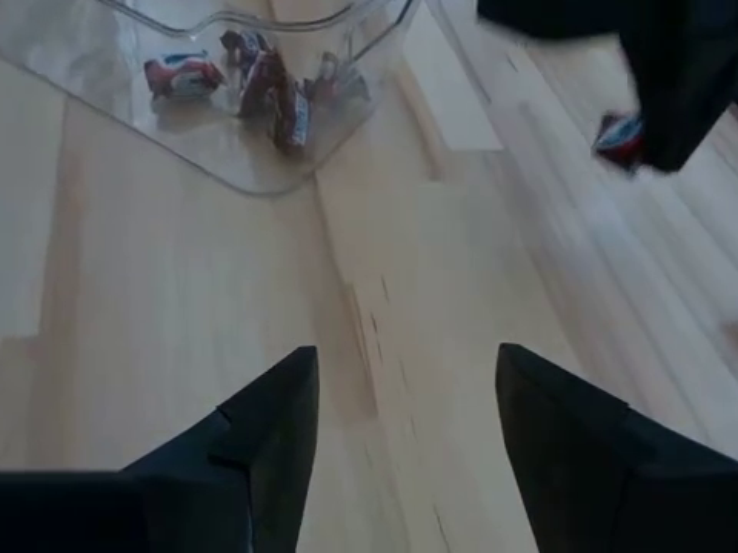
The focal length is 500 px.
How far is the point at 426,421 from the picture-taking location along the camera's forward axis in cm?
22.2

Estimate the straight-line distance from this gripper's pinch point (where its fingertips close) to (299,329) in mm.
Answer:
131

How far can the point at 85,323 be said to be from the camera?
213 millimetres

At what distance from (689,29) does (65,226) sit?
27.9 centimetres

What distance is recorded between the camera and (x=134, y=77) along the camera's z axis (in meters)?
0.309

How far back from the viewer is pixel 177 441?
6.5 centimetres

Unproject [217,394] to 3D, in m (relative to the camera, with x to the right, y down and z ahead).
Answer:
(-0.064, 0.050, 0.209)

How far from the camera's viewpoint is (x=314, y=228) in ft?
0.886

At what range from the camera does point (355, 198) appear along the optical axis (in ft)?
0.946

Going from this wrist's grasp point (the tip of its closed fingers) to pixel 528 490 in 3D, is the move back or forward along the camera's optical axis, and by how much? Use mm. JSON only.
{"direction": "back", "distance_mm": 22}

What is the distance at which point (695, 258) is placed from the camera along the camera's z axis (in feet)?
1.052

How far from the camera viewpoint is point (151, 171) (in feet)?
0.881

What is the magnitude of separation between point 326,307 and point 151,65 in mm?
188

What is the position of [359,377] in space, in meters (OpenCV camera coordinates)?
(-0.005, 0.046, 0.227)

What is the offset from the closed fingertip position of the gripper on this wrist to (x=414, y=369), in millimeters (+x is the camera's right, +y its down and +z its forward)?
(15, 24, 126)

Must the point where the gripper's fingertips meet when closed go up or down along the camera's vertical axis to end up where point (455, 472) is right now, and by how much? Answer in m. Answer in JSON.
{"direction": "down", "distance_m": 0.064}

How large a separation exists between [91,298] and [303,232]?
0.351 feet

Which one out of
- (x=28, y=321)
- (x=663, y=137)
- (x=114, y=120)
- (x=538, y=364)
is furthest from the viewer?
(x=114, y=120)

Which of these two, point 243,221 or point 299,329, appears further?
point 243,221

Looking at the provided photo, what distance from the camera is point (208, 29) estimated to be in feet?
1.145

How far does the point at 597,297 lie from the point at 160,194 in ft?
0.807

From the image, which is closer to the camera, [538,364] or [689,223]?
[538,364]

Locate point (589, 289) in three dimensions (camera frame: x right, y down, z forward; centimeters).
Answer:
(12.4, 0.8, 28.7)

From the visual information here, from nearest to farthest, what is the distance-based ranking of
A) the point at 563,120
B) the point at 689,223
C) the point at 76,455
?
the point at 76,455 → the point at 689,223 → the point at 563,120

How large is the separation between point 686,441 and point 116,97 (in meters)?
0.327

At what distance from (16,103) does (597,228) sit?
0.353m

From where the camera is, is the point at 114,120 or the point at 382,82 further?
the point at 382,82
